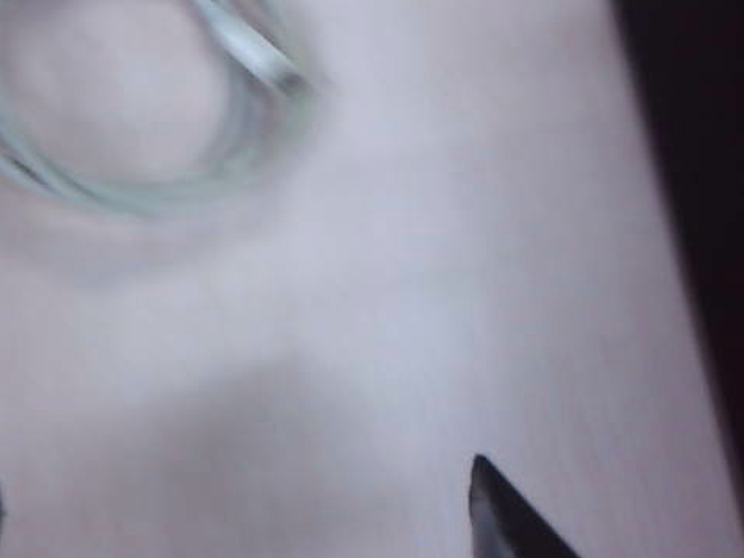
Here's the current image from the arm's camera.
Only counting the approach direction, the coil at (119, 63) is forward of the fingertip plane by 10.5 cm.
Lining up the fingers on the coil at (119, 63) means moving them 4.0 cm left and 1.7 cm up.
